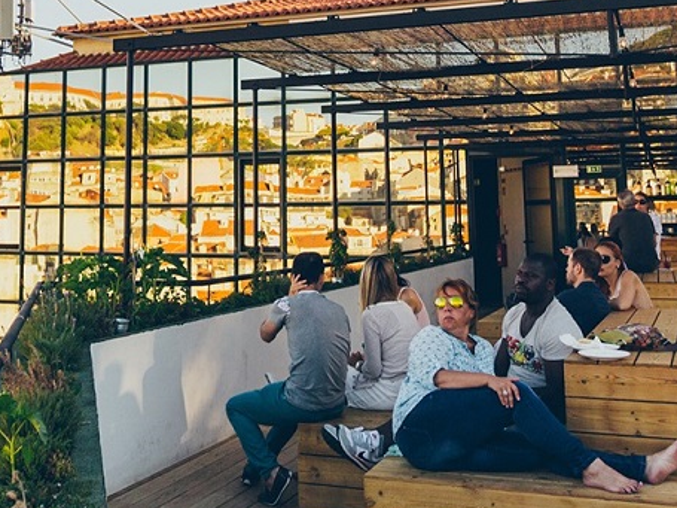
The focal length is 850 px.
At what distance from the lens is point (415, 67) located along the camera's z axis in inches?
366

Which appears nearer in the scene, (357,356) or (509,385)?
(509,385)

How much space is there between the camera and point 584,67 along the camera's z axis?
31.1 ft

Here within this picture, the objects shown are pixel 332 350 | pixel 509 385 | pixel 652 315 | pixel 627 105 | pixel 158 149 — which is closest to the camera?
pixel 509 385

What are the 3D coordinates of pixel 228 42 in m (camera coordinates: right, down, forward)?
(-0.95, -1.85, 7.29)

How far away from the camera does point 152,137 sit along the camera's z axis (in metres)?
15.7

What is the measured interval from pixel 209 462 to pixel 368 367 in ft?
4.58

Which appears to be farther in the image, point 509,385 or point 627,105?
point 627,105

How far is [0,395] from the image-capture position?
471cm

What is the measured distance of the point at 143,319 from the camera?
613 centimetres

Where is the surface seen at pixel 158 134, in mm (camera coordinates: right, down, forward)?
(-3380, -2226, 15687)

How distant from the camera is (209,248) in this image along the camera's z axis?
15490mm

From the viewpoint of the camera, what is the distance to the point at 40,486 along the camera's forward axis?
4.19 m

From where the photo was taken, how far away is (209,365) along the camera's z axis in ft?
20.8

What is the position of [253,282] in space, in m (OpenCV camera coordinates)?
(-0.86, 0.26, 8.47)

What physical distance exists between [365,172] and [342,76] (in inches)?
218

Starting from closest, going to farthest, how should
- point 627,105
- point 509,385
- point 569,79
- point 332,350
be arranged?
point 509,385
point 332,350
point 569,79
point 627,105

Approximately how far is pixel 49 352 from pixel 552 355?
3.14m

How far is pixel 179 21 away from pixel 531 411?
993 cm

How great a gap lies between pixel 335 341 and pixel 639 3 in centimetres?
382

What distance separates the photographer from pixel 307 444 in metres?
4.81

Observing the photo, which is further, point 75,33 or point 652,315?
point 75,33

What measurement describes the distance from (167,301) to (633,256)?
5.67 metres
